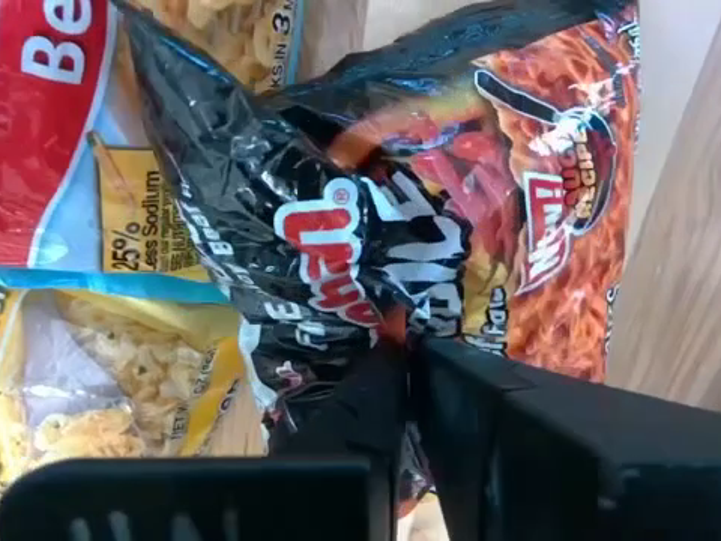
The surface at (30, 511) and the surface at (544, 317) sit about 93 mm from each other.
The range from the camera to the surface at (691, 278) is 142 mm.
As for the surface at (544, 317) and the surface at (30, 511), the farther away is the surface at (544, 317).
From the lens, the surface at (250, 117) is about 87 mm away.
